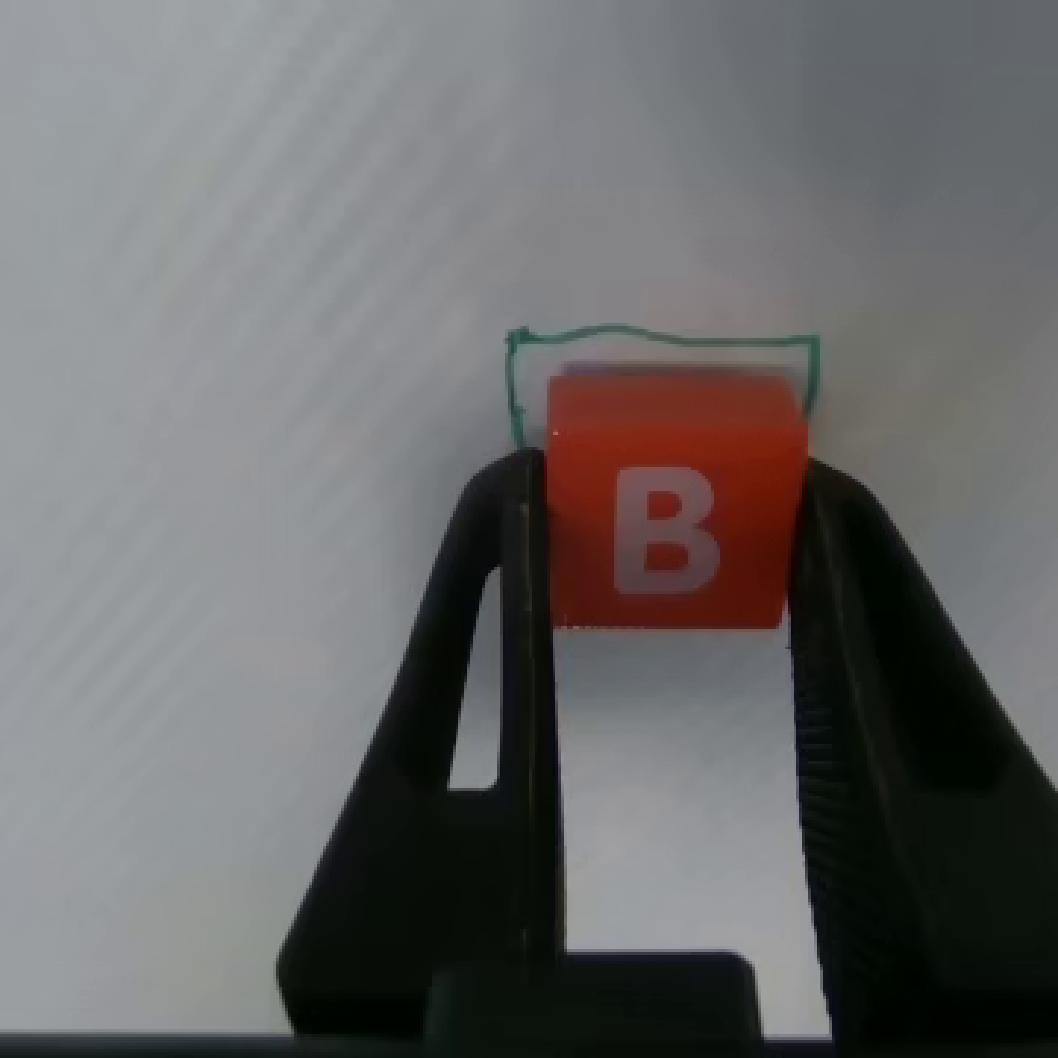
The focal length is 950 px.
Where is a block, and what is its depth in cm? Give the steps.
Location: (671, 445)
Edges: (677, 374), (677, 627)
Size in the image = 627 - 374 = 253 px
Actual size ≈ 3.2 cm
Distance from the camera = focal length · actual size / size in the image = 950 · 3.2 / 253 = 12.0 cm
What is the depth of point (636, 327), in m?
0.120
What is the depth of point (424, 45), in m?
0.102
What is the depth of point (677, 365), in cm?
12.3
